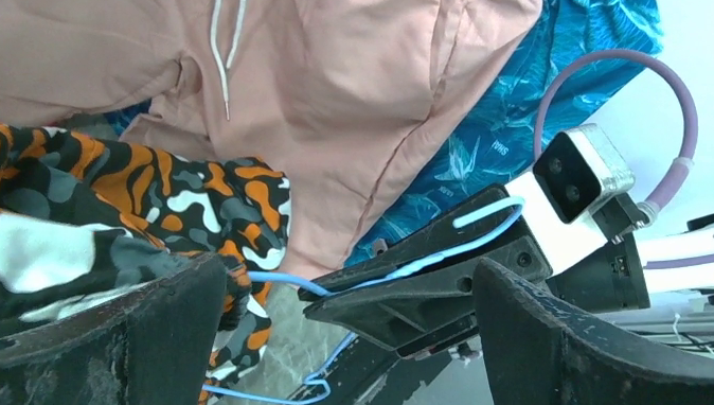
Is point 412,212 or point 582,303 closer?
point 582,303

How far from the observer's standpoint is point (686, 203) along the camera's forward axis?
2.264 ft

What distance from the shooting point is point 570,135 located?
23.4 centimetres

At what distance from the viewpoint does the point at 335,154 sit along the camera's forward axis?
0.519m

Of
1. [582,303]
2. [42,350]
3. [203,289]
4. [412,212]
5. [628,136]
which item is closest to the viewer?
[42,350]

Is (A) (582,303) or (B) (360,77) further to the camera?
(B) (360,77)

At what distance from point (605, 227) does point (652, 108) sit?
55.1cm

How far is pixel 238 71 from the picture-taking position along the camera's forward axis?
502 mm

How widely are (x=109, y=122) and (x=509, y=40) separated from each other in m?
0.413

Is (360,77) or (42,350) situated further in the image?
(360,77)

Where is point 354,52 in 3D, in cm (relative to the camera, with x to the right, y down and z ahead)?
(-0.2, -13.1, 40.2)

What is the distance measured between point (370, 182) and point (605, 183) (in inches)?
11.73

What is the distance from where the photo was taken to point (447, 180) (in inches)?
19.94

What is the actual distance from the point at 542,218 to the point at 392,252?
88mm

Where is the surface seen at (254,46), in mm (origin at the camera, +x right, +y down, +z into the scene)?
(-110, -169, 495)

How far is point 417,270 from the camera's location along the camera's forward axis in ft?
0.769

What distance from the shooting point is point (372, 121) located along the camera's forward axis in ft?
1.521

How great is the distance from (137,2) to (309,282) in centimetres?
37.1

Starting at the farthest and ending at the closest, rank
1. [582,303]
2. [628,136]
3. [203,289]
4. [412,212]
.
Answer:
[628,136] > [412,212] > [582,303] > [203,289]

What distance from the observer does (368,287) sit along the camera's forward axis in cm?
22.0

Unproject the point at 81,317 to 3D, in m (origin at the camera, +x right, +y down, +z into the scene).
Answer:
(-0.055, 0.023, 0.091)

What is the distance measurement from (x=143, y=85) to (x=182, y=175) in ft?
0.317

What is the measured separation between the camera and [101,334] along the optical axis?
8.0 centimetres
